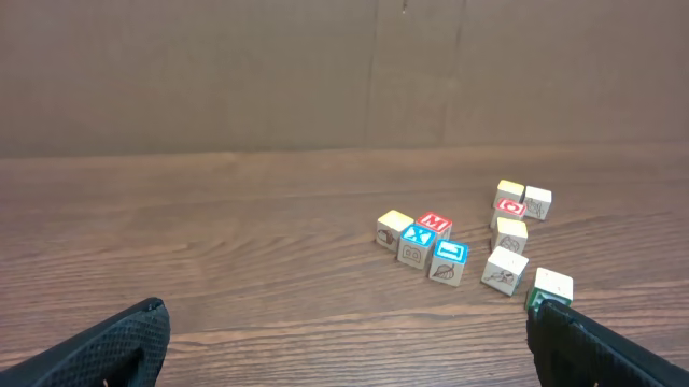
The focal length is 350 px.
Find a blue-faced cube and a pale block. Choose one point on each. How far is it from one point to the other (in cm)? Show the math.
Blue-faced cube: at (450, 253), depth: about 33.7 cm
Pale block: at (506, 264), depth: about 32.7 cm
Gap in the image plane: about 5.1 cm
Depth gap = 33.7 - 32.7 = 1.0 cm
Total distance = sqrt(gap in the image plane^2 + depth gap^2) = sqrt(5.1^2 + 1.0^2) = 5.2 cm
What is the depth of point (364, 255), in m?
0.376
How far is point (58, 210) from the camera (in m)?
0.423
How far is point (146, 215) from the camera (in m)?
0.420
